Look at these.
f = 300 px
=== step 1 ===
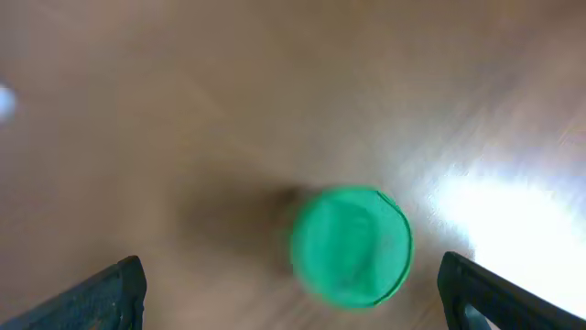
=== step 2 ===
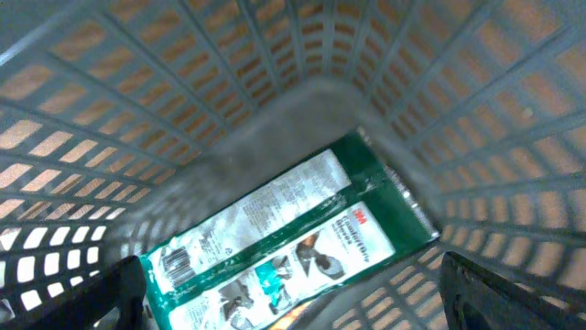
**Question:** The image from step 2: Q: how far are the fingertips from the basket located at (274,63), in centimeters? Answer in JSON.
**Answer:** {"value_cm": 22.5}

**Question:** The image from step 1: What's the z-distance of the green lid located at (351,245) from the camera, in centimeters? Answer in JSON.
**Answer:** {"value_cm": 16.7}

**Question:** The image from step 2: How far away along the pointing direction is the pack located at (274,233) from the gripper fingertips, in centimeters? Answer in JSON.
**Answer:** {"value_cm": 19.3}

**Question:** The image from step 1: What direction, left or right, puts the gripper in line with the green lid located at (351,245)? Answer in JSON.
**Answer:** {"value": "right"}

